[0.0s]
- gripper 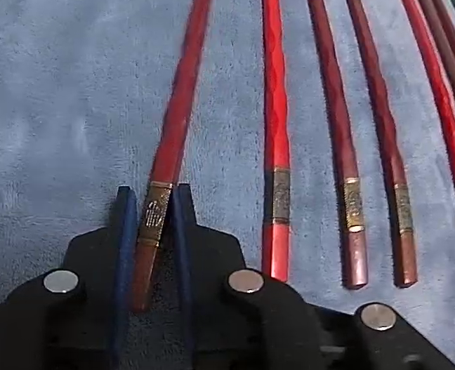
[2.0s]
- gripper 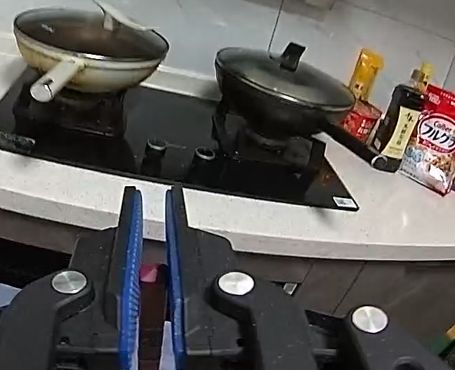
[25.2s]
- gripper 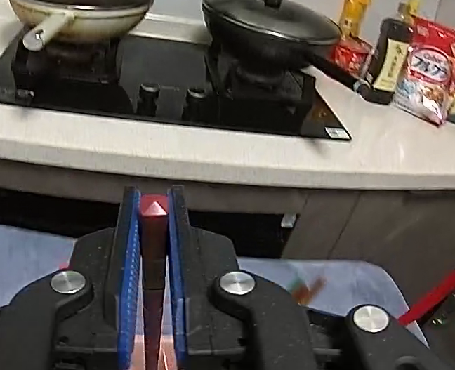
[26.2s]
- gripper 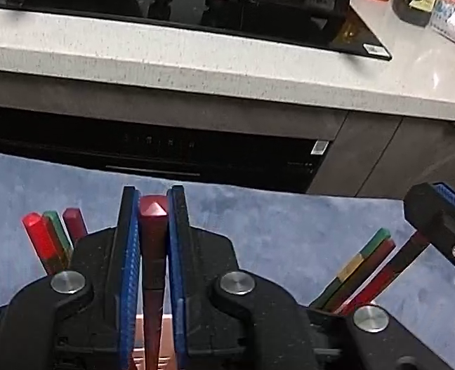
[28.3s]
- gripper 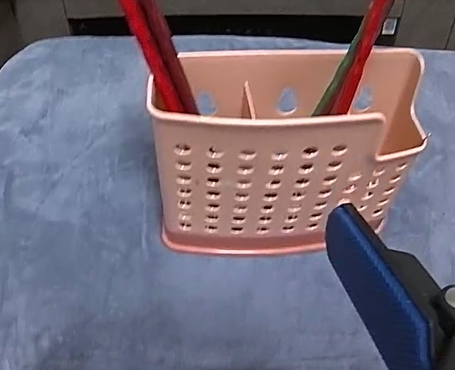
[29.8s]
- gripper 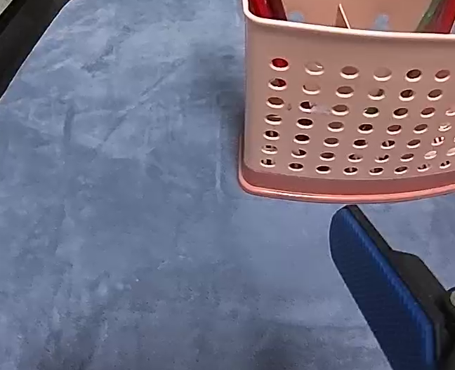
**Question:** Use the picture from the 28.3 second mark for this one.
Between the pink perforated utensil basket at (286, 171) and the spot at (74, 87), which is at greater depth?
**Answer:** The spot at (74, 87).

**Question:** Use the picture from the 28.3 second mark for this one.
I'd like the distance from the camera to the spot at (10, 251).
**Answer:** 32.7 centimetres.

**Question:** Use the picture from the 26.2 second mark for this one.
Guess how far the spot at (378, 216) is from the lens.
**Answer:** 55.5 centimetres.

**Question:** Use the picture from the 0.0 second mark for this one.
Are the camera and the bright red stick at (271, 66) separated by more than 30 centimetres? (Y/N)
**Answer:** N.

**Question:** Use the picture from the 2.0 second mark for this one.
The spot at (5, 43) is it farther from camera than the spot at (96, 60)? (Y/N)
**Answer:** Y.

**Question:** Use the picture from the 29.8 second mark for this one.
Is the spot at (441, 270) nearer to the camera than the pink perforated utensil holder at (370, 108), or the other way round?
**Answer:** The pink perforated utensil holder at (370, 108).

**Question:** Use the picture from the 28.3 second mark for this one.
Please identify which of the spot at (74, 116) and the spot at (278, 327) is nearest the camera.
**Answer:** The spot at (278, 327).

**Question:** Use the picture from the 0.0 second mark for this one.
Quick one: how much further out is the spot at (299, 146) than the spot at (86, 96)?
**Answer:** 2.1 centimetres.

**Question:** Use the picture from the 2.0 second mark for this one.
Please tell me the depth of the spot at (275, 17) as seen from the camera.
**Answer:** 111.1 centimetres.

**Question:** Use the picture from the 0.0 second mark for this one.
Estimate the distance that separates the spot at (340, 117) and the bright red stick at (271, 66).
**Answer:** 3.4 centimetres.

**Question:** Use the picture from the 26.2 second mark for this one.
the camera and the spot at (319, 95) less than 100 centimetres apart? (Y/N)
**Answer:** Y.

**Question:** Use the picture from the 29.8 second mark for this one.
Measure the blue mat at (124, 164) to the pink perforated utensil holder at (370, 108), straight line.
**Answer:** 18.6 centimetres.

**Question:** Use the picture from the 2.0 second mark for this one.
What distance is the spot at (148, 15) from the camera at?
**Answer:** 105.0 centimetres.

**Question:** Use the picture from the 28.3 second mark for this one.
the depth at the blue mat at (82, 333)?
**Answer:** 29.4 centimetres.

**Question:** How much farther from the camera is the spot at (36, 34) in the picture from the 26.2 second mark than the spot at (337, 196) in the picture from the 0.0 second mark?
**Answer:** 36.9 centimetres.

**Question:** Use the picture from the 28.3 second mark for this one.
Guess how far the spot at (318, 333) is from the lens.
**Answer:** 30.6 centimetres.

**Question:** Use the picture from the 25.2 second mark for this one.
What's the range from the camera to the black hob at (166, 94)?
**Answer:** 86.3 centimetres.

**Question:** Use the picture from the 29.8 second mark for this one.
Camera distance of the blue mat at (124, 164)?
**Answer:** 32.7 centimetres.

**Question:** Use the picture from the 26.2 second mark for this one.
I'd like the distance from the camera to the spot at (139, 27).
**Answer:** 60.6 centimetres.

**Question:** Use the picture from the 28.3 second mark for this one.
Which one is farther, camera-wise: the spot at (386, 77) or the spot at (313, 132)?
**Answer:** The spot at (386, 77).

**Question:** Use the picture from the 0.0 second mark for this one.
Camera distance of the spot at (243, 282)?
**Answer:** 8.7 centimetres.

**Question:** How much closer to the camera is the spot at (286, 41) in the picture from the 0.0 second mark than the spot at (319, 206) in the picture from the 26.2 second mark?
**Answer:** 36.6 centimetres.

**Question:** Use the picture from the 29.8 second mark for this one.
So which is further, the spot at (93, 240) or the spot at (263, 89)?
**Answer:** The spot at (93, 240).

